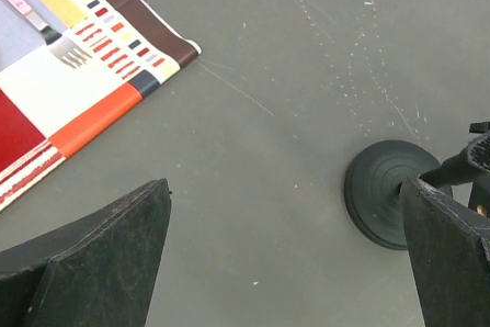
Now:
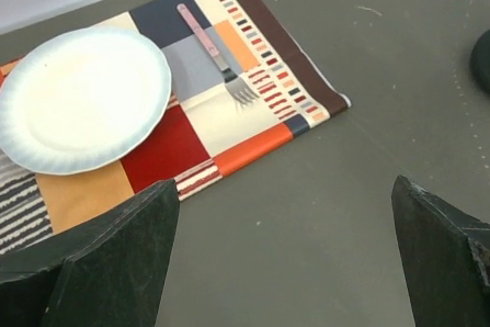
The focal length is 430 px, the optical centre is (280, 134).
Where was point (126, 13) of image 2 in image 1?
out of view
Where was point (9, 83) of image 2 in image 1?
out of view
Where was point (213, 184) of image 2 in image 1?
[55, 169]
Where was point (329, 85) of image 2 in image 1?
[173, 31]
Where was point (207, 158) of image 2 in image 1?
[42, 140]
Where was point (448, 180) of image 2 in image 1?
[312, 115]
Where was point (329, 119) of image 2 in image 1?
[180, 70]
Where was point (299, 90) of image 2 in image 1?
[140, 42]
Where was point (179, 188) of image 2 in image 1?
[15, 182]
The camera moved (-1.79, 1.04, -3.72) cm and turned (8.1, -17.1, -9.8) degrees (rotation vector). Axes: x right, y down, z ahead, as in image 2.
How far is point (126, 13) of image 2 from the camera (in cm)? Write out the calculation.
In image 1: out of view, so can't triangulate
Depth ≈ 61.8 cm
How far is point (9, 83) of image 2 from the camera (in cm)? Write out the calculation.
In image 1: out of view, so can't triangulate
Depth ≈ 51.1 cm
